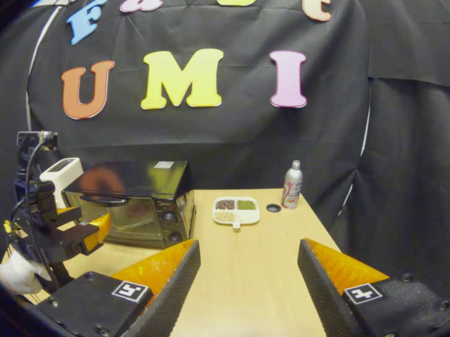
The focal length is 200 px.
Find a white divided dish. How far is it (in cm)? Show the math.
Location: (246, 216)
Opposite edges: (212, 213), (259, 213)
Size in pixels = 259 − 212 = 47 px
Actual size ≈ 15.4 cm
Depth = focal length × actual size / size in pixels = 200 × 15.4 / 47 = 65.5 cm
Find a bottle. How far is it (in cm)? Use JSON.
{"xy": [293, 182], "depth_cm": 63.5}
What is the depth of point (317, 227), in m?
0.57
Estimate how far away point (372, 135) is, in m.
0.78
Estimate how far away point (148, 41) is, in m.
0.59
